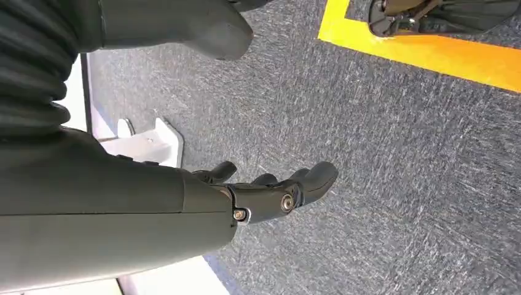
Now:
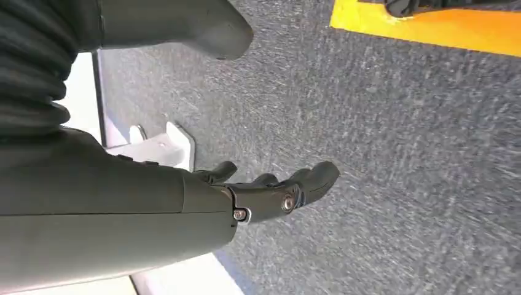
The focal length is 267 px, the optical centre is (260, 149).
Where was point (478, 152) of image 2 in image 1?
[445, 167]
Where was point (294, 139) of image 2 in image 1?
[280, 144]
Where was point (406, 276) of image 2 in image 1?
[378, 277]
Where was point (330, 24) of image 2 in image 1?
[318, 37]
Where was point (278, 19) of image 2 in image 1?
[269, 26]
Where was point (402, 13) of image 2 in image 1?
[384, 33]
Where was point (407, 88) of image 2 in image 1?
[385, 103]
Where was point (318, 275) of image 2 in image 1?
[297, 274]
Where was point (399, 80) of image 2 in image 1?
[378, 95]
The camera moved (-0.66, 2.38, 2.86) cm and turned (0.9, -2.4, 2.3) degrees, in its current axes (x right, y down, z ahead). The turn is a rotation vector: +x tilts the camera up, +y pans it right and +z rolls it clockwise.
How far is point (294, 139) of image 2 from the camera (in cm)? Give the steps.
Match in image 1: (280, 144)
Lens distortion: small
With the camera's turn undone = (280, 144) rotated by (-0.9, 2.4, -2.3) degrees = (291, 147)
Disparity in y = 147 − 139 = 8 px, too small to triangulate
Depth by eye ≈ 83.3 cm
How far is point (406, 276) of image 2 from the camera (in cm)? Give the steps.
Match in image 1: (378, 277)
Lens distortion: small
With the camera's turn undone = (378, 277) rotated by (-0.9, 2.4, -2.3) degrees = (398, 280)
Disparity in x = 398 − 406 = -8 px, too small to triangulate
Depth by eye ≈ 64.6 cm
